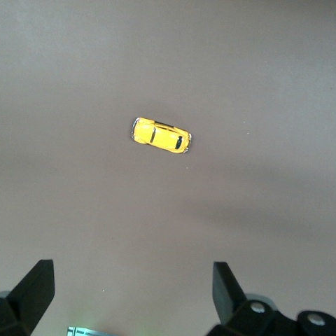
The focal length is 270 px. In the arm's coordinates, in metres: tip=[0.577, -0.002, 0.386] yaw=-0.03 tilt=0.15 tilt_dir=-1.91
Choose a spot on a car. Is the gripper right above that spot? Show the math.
Car: at (161, 135)
Where the gripper would land: (154, 149)
Offset right in the image ≈ 0.014 m
Offset up in the image ≈ 0.033 m
Image right, in the arm's axes = (cos(yaw), sin(yaw)) = (cos(-0.03), sin(-0.03)) = (1.000, -0.030)
Image up, in the arm's axes = (-sin(yaw), cos(yaw)) = (0.030, 1.000)
Move = offset right × image right + offset up × image up = 0.014 × (1.000, -0.030) + 0.033 × (0.030, 1.000) = (0.015, 0.033) m
Target = tip + move = (0.577, -0.002) + (0.015, 0.033) = (0.592, 0.031) m
Length of the move = √(0.015² + 0.033²) = 0.036 m
Lined up (within 0.02 m)? 0.036 ≥ 0.02, so no
